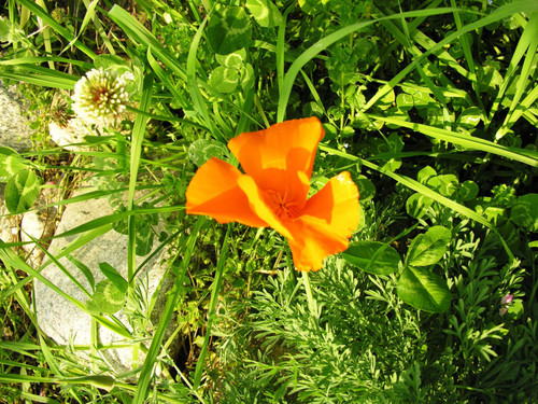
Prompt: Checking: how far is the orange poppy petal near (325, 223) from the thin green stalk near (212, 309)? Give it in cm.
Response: about 7 centimeters

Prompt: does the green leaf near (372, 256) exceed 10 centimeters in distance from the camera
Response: yes

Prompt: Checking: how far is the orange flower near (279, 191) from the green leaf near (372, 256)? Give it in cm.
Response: about 4 centimeters

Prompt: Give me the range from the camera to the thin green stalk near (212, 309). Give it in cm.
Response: about 24 centimeters

